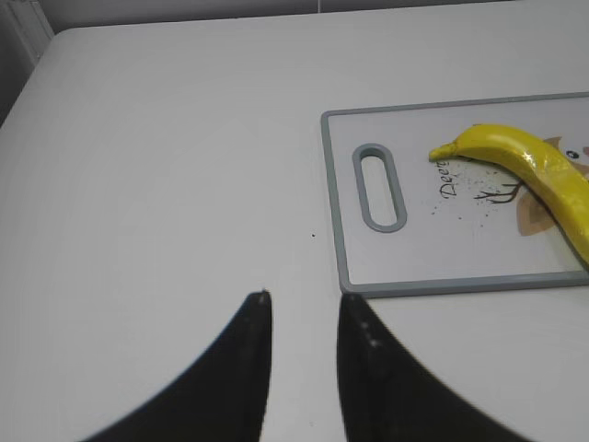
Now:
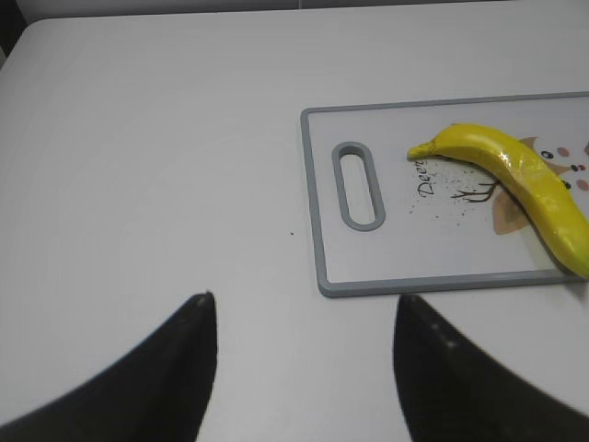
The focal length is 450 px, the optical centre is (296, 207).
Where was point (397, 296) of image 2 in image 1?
[419, 298]
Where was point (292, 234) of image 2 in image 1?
[313, 236]
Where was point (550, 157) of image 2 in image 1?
[576, 156]
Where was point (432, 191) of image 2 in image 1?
[454, 193]
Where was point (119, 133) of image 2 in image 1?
[143, 137]
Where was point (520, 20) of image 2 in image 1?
[542, 19]
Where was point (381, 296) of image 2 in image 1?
[406, 298]
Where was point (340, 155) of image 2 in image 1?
[361, 157]
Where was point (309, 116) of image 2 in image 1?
[329, 119]
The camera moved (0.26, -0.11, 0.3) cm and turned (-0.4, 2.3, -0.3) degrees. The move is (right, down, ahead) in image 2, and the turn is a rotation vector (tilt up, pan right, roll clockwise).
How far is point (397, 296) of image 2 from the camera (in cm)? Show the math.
In image 1: (419, 298)
Lens distortion: small
With the camera's turn undone = (419, 298) rotated by (0.4, -2.3, 0.3) degrees = (399, 294)
Shift in x = 399 - 397 = 2 px, too small to triangulate
Estimated depth ≈ 36.8 cm
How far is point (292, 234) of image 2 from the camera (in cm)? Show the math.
In image 1: (313, 236)
Lens distortion: small
With the camera's turn undone = (313, 236) rotated by (0.4, -2.3, 0.3) degrees = (295, 233)
Shift in x = 295 - 292 = 3 px, too small to triangulate
Estimated depth ≈ 40.7 cm
